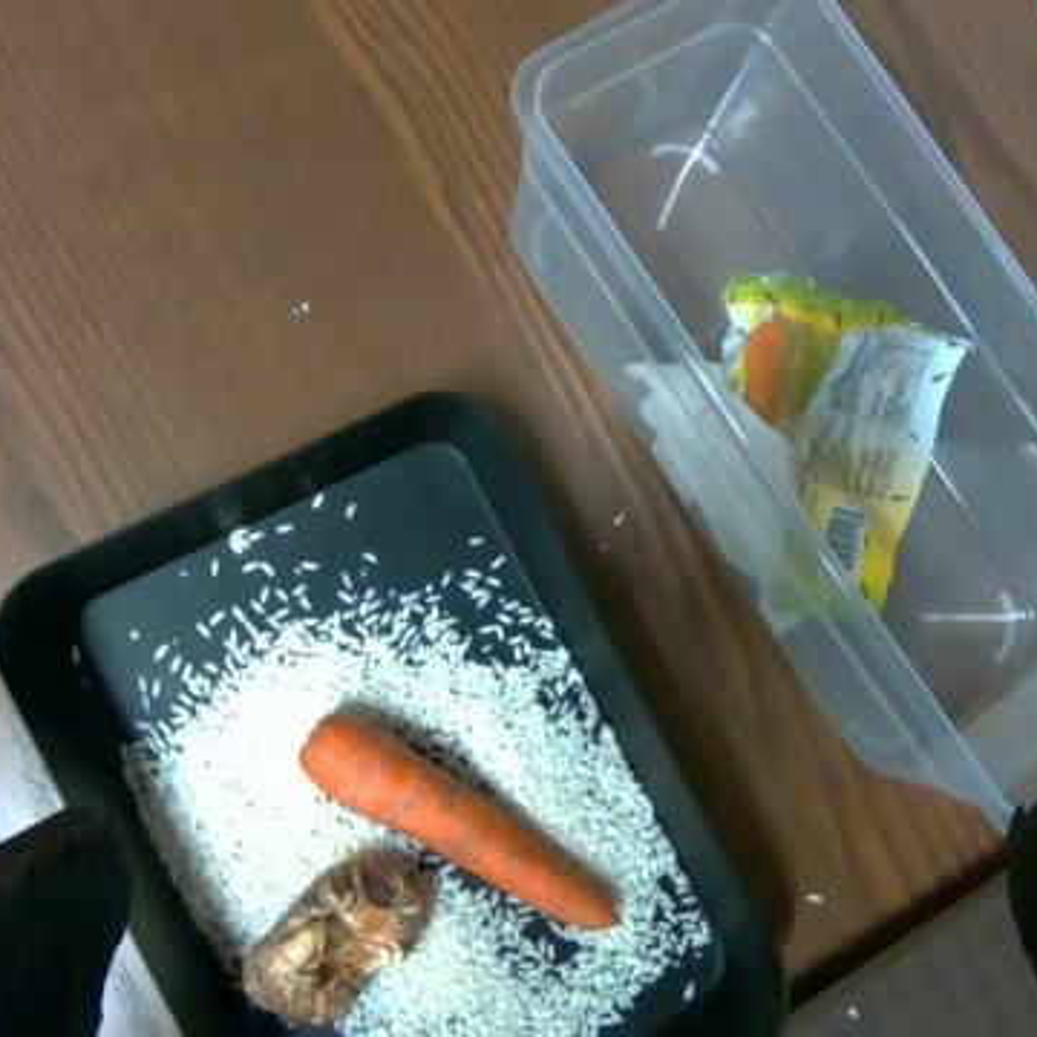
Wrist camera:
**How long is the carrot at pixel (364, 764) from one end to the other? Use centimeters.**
13.2 centimeters

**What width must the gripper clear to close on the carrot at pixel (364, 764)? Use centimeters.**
2.4 centimeters

